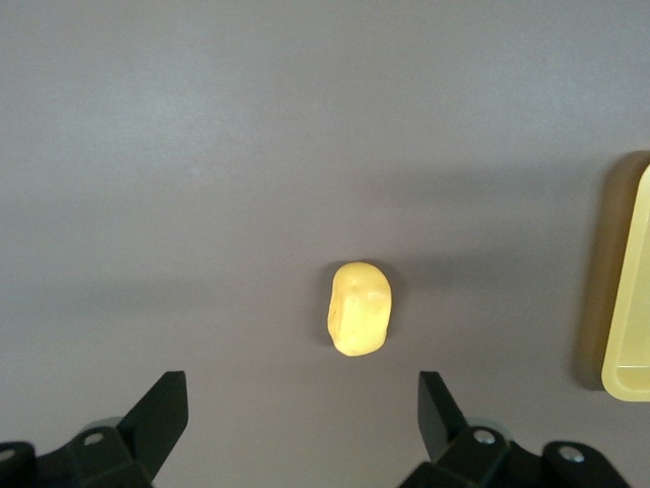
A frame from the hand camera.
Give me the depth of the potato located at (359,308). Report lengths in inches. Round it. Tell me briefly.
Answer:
14 in, roughly.
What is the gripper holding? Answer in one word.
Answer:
Nothing
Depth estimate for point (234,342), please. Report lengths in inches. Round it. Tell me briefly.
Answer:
Maybe 17 in.
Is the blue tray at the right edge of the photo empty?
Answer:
The tray is yellow, not blue
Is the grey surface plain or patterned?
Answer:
Plain, with no pattern
